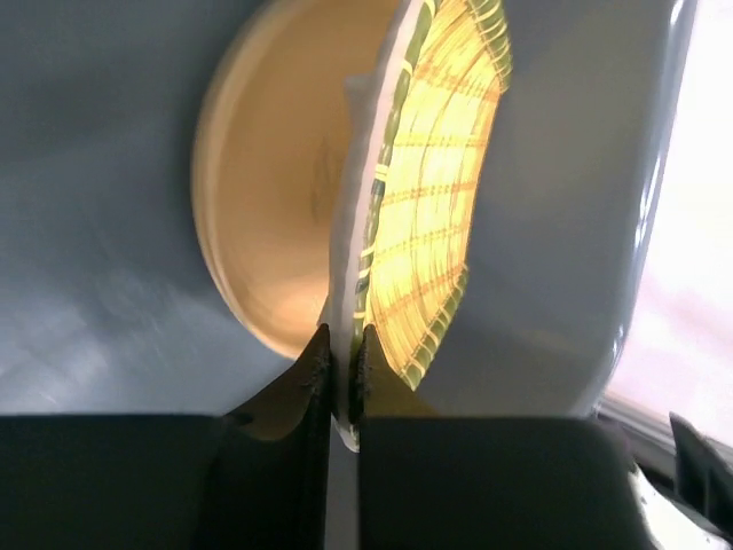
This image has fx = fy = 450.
yellow-tan plate position in the image:
[262, 195]
